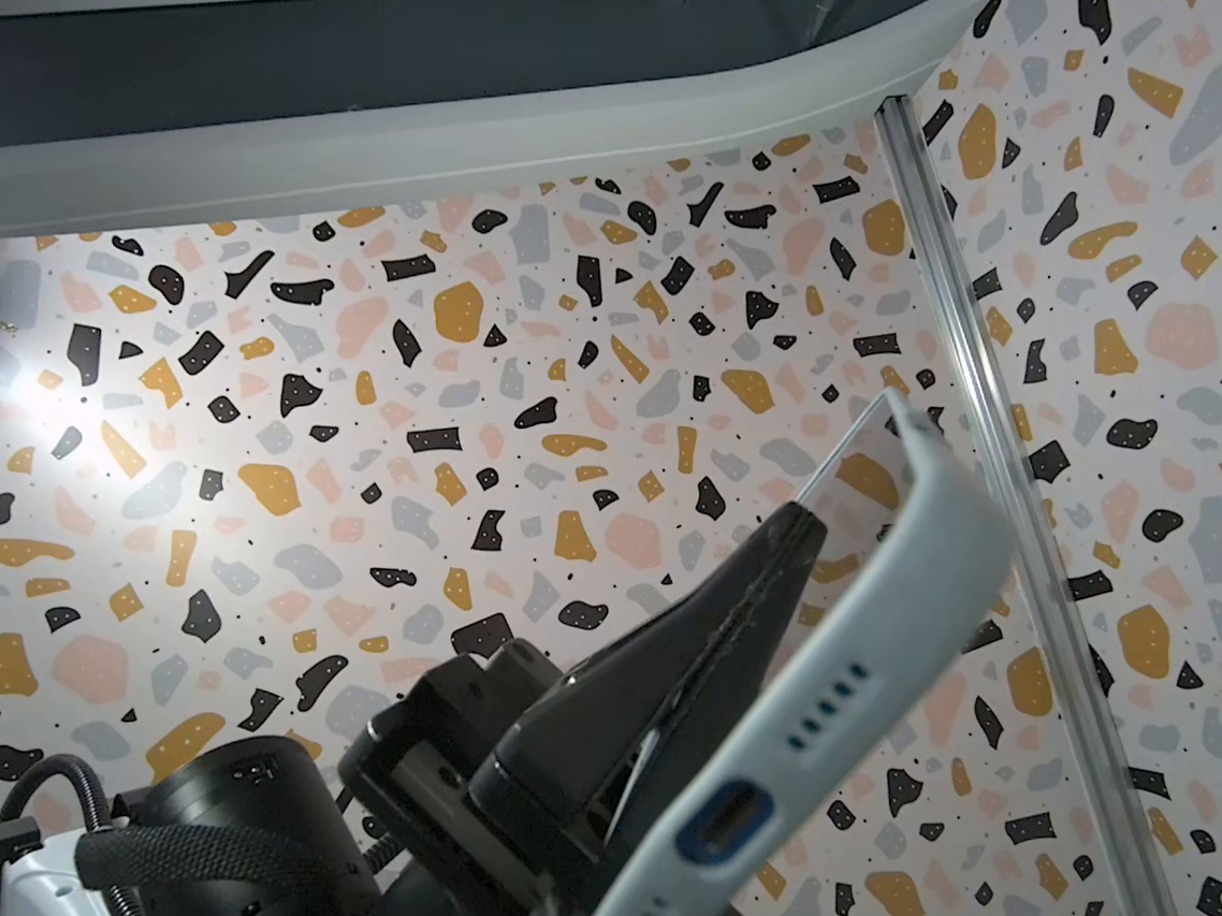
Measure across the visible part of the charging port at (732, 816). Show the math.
Real size ≈ 1.0 cm
Edge pixels: (689, 860), (761, 788)
Apparent size = √((761 − 689)² + (860 − 788)²) = 102 px
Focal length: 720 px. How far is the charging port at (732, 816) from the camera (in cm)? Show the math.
Distance from the camera = focal length × real size / apparent size = 720 × 1.0 / 102 = 7.1 cm
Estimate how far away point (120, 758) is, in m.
0.621
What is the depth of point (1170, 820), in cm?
69.4
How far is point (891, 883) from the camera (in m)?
0.706
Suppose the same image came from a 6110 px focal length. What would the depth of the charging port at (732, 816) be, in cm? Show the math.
Distance from the camera = focal length × real size / apparent size = 6110 × 1.0 / 102 = 59.9 cm
